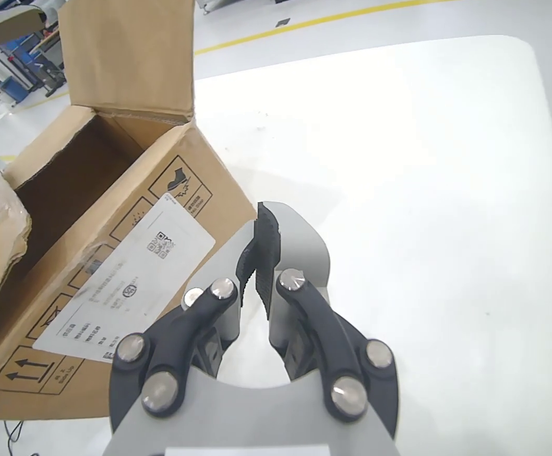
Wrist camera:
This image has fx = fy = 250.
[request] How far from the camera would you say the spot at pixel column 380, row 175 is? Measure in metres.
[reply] 0.289m.
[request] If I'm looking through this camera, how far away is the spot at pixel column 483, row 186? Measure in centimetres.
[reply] 24.1cm.
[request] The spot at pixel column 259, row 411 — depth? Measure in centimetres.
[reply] 5.6cm.
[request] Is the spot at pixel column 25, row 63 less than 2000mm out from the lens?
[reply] No.
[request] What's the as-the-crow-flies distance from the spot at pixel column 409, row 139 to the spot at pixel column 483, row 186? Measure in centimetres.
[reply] 9.7cm.
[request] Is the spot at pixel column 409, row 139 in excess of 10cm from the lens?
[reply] Yes.
